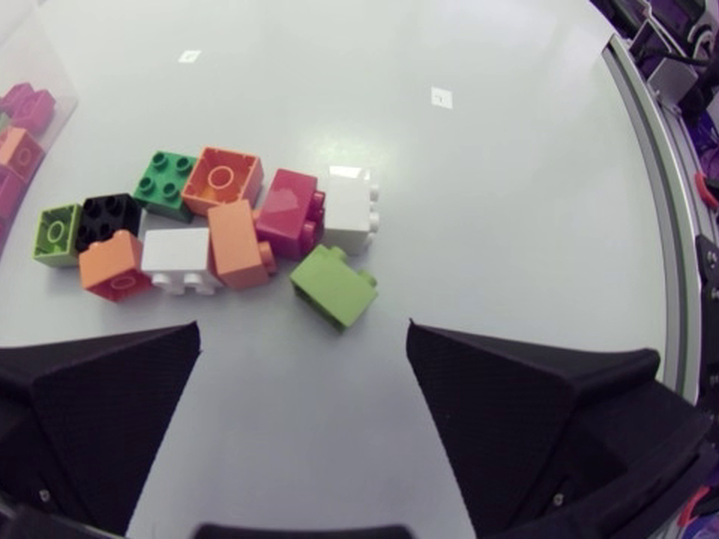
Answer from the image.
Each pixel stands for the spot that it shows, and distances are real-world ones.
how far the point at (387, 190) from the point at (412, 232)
About 2.8 cm apart.

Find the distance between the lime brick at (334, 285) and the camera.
That's 13.4 cm.

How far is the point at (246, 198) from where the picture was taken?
15.4 cm or so.

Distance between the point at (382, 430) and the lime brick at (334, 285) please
I'd say 7.5 cm.

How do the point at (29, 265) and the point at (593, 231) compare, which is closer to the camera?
The closer one is the point at (29, 265).

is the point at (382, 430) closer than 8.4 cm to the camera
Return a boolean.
false

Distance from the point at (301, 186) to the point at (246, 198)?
Looks like 3.1 cm.

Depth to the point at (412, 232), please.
Roughly 17.9 cm from the viewpoint.

